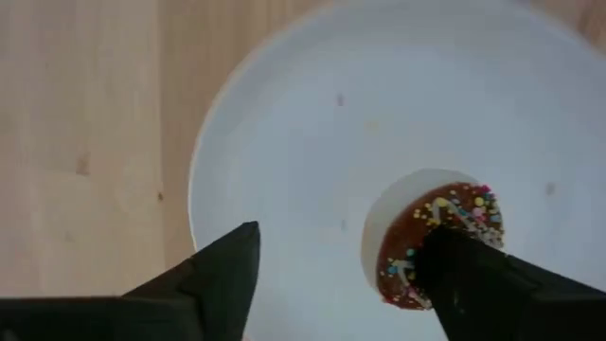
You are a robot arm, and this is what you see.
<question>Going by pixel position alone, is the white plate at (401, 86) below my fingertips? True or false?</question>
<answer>false</answer>
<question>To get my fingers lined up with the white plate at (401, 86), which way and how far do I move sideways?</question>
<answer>right 0.033 m</answer>
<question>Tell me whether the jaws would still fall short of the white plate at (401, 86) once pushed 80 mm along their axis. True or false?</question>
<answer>false</answer>
